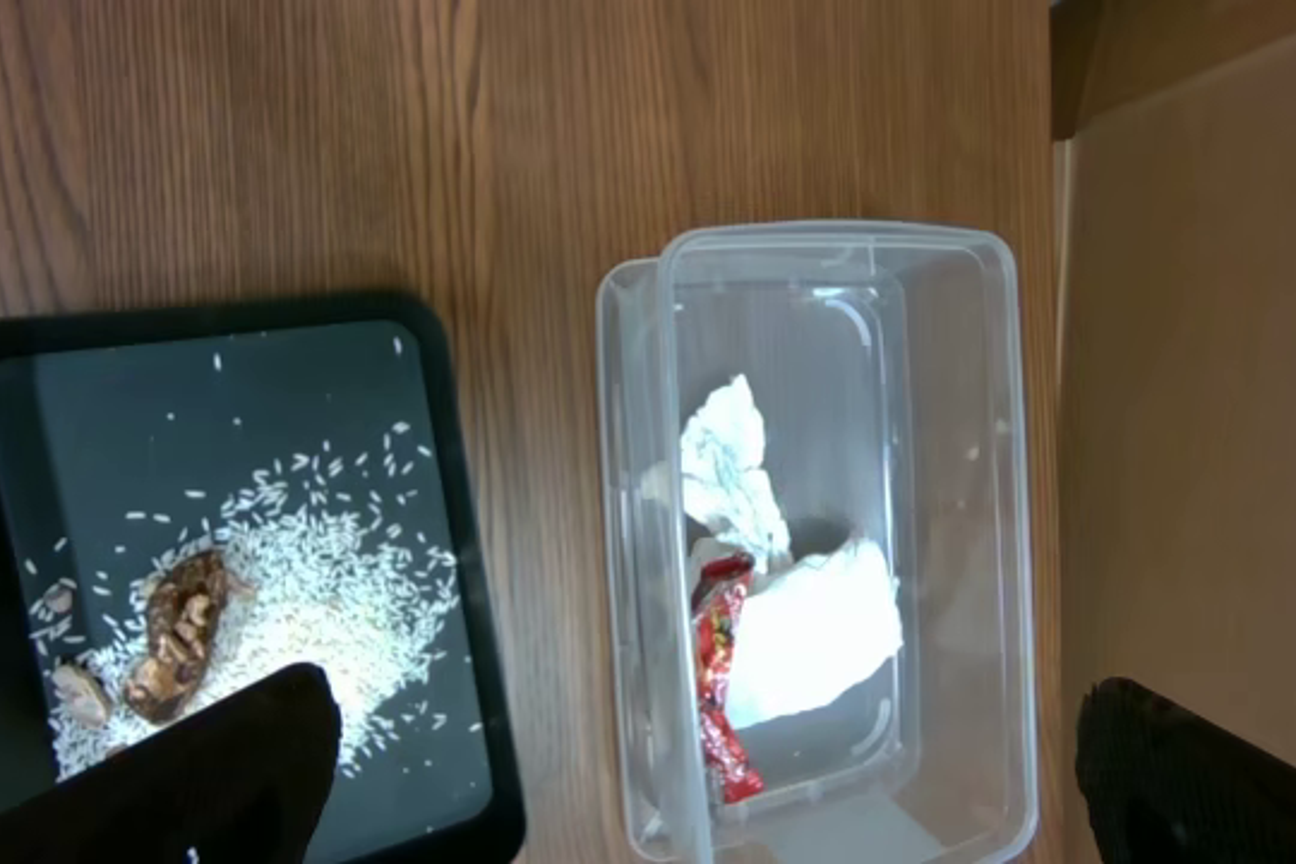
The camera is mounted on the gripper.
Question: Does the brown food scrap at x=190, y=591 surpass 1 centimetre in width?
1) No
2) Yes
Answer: 2

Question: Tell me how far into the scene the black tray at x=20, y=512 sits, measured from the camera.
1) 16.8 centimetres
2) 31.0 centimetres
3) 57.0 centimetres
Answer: 2

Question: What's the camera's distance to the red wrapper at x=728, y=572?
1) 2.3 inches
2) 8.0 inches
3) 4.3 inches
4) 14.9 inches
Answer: 4

